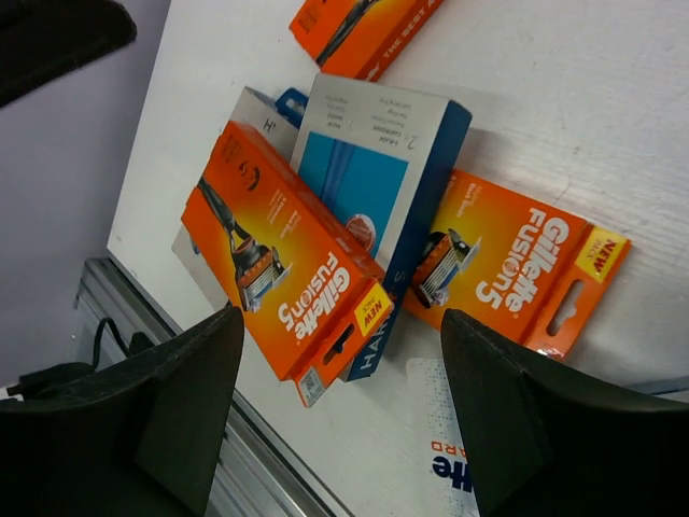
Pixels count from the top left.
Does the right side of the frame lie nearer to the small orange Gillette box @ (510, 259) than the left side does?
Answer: yes
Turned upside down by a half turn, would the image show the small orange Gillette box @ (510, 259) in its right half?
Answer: no
